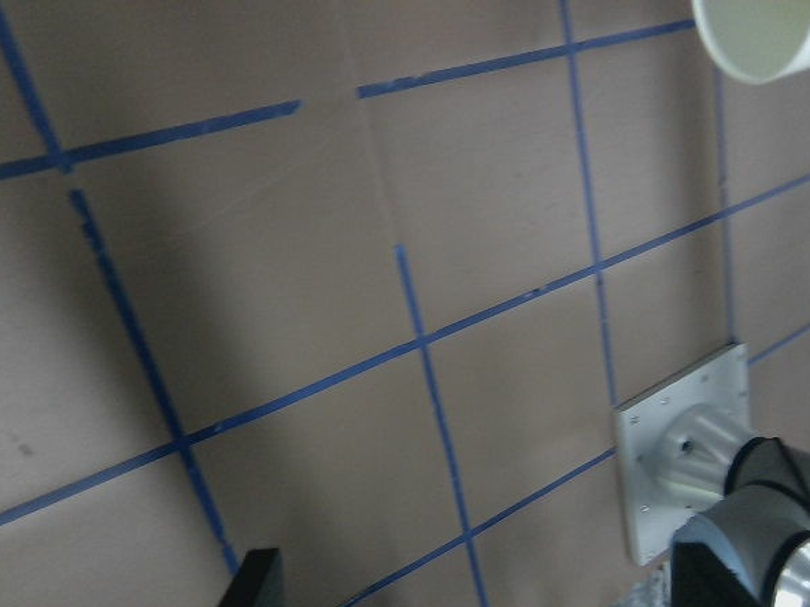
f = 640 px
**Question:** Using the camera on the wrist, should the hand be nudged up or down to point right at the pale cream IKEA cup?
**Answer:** up

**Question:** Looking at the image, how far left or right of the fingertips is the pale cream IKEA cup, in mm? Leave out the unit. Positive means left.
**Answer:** -144

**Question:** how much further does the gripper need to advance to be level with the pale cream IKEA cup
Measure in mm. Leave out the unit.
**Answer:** 159

